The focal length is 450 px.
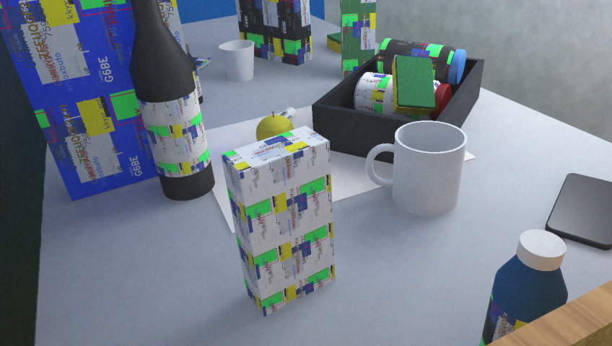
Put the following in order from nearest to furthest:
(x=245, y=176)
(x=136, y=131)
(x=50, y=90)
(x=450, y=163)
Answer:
(x=245, y=176) < (x=450, y=163) < (x=50, y=90) < (x=136, y=131)

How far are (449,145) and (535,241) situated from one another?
290 mm

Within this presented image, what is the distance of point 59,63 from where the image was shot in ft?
1.851

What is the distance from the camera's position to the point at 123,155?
2.150ft

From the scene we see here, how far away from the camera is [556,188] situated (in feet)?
1.995

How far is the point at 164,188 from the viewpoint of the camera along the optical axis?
638 millimetres

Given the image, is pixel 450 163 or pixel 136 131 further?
pixel 136 131

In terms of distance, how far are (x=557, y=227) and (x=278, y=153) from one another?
36.0 cm

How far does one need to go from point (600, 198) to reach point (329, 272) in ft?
1.207

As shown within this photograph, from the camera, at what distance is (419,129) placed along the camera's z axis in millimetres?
603

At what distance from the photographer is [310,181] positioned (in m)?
0.408

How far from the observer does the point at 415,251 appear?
1.713ft

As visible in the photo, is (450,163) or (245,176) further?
(450,163)

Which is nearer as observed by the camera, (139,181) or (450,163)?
(450,163)

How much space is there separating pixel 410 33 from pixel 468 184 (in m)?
0.809

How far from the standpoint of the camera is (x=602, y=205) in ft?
1.830

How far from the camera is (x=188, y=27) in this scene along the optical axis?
4.908ft

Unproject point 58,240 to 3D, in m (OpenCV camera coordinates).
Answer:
(-0.321, 0.087, 0.581)

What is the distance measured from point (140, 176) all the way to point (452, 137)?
45.6cm

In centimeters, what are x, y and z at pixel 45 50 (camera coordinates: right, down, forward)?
(-31.9, -15.0, 55.1)

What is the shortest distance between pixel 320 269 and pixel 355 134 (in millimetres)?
280

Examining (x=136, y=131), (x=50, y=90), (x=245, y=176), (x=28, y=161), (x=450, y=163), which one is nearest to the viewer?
(x=245, y=176)

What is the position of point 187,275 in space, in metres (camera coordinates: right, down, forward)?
(-0.135, 0.117, 0.512)
